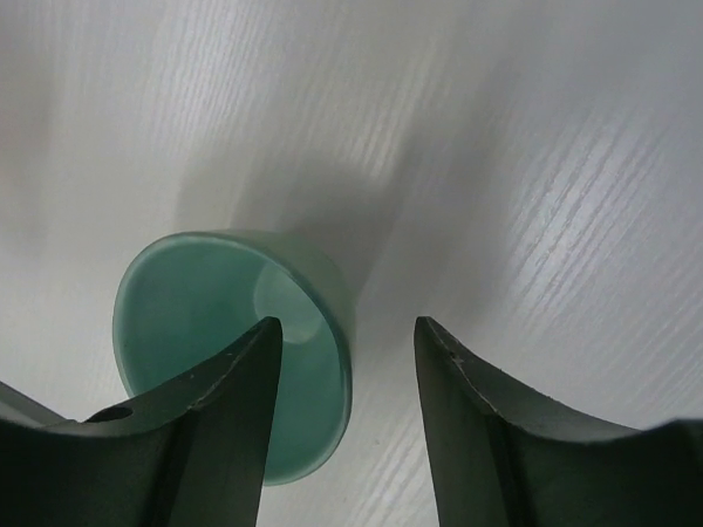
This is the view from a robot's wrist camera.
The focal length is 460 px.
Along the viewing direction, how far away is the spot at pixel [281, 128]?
17.7 centimetres
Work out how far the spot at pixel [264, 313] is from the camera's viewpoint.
20.4 centimetres
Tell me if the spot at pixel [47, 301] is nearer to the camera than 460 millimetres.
yes
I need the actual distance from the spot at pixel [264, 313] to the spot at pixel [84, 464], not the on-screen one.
15.9 centimetres
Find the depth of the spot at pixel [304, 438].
16.2 centimetres
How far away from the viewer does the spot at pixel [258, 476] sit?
11.2 centimetres
